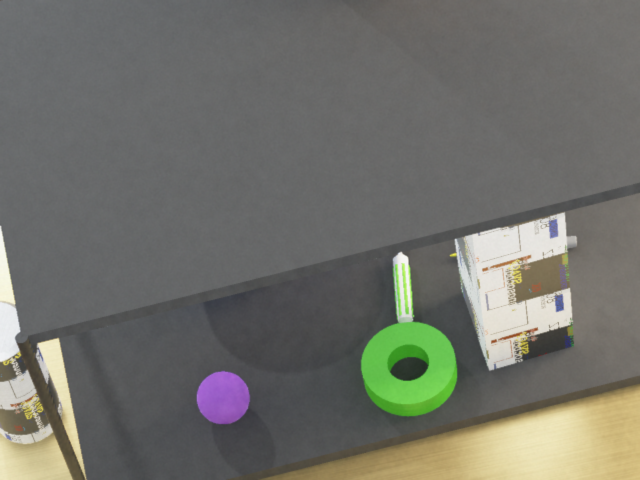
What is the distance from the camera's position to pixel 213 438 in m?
2.08

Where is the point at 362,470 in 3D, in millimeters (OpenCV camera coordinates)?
(32, 174, 2063)

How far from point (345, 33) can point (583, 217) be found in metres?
0.31

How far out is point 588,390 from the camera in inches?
81.38

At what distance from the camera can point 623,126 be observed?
1.87 meters

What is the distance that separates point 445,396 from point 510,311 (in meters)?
0.09

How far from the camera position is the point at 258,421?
2082mm

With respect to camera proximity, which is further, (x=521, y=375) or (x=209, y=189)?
(x=521, y=375)

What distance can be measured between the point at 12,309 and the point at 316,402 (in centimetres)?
24.5

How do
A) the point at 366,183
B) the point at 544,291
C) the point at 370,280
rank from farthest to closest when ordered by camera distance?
the point at 370,280 → the point at 544,291 → the point at 366,183

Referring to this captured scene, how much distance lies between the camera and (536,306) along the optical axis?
6.634ft

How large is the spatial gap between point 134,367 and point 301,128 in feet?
1.02

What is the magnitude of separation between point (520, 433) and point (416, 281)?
0.15 meters

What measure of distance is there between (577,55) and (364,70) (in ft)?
0.49

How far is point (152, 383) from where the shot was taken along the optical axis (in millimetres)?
2110

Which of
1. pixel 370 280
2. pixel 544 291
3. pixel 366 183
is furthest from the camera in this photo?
pixel 370 280

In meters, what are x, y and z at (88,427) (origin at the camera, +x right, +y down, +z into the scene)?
(-0.177, 0.144, 2.096)

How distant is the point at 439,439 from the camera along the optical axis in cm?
207.0

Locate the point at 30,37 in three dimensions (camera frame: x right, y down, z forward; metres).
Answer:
(-0.208, -0.146, 1.971)

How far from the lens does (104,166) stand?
74.91 inches

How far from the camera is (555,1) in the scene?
1.93m

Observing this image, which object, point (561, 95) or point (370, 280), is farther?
point (370, 280)
